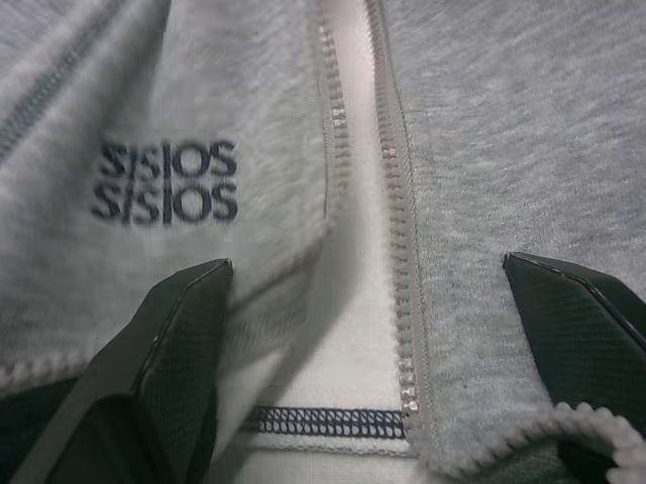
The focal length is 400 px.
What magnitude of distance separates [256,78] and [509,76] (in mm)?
77

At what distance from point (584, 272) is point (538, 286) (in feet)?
0.034

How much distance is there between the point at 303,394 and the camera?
0.096 m

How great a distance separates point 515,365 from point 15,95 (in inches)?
5.55

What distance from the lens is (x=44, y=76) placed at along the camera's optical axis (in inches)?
4.24

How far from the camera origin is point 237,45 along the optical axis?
0.395 feet

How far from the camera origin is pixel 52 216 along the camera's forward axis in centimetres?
9.4

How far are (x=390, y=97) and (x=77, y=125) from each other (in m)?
0.089

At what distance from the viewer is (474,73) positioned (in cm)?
12.5

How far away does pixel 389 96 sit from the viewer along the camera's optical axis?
123mm

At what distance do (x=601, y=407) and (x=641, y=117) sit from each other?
0.281 feet

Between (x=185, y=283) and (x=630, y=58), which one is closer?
(x=185, y=283)

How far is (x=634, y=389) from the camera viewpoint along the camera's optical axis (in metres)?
0.062

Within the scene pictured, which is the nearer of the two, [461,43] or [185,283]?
[185,283]

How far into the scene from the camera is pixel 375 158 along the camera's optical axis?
11.8 cm

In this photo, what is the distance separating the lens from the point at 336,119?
117mm

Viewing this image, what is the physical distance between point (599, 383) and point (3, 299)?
0.114 metres

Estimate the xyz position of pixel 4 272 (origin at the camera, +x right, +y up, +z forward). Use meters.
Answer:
(-0.066, -0.006, 0.081)

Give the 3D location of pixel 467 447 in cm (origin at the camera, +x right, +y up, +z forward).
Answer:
(3.1, -4.4, 8.5)

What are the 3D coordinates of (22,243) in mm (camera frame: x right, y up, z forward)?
(-65, 0, 85)

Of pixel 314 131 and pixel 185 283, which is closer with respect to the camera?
pixel 185 283
